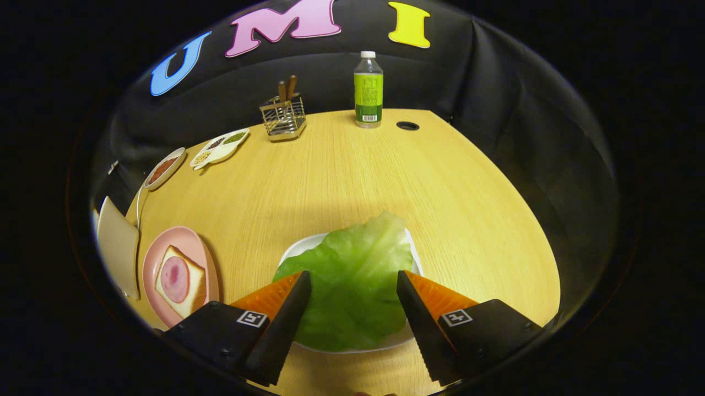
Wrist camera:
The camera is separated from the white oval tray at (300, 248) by 17.0 cm.
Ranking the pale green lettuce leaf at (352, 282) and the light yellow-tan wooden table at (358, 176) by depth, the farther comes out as the light yellow-tan wooden table.
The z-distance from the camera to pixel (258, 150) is 33.7 cm.
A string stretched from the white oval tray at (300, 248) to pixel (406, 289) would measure 11.0 cm.
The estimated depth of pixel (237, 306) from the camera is 7.3 cm.
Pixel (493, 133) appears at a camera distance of 51.9 cm.
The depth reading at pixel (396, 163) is 27.6 cm.
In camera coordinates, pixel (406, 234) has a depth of 16.8 cm.
